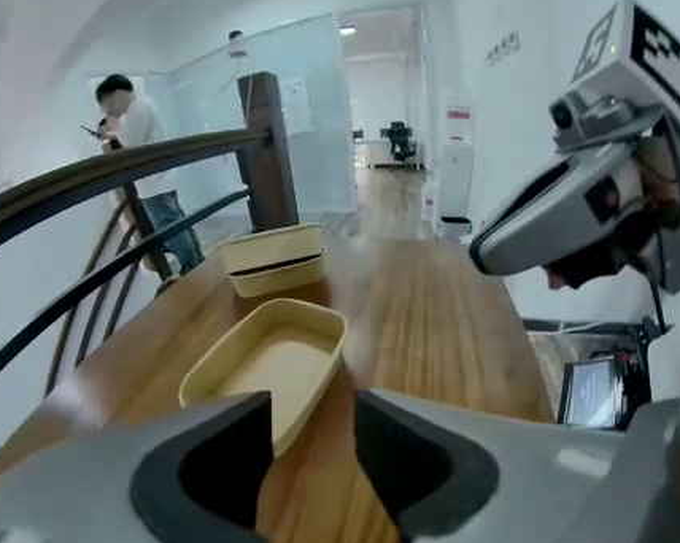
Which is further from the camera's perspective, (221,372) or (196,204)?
(196,204)

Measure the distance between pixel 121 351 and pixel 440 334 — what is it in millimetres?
442

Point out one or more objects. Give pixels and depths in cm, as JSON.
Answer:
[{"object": "container", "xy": [267, 359], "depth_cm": 25.8}, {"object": "person", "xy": [124, 121], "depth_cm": 102.2}]

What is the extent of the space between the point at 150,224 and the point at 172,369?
1893 millimetres

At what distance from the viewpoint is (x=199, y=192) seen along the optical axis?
2.982 metres

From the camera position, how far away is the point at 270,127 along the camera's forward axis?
965 mm

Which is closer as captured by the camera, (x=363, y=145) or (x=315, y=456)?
(x=315, y=456)

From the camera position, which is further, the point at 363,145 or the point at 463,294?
the point at 363,145

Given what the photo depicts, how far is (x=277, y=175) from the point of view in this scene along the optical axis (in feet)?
3.547

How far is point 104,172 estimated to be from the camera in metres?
0.321

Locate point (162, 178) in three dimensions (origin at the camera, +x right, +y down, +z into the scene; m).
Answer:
(-1.166, -0.632, 1.282)

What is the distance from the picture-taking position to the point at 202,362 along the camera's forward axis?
206 millimetres

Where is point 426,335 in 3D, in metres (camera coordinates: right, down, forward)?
(0.106, 0.078, 0.282)

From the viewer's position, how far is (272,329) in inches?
11.49

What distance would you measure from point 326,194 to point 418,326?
280.4 cm

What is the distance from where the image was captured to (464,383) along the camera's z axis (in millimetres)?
223

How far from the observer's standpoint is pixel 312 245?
14.01 inches

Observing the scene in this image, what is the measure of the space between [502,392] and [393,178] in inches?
182.15
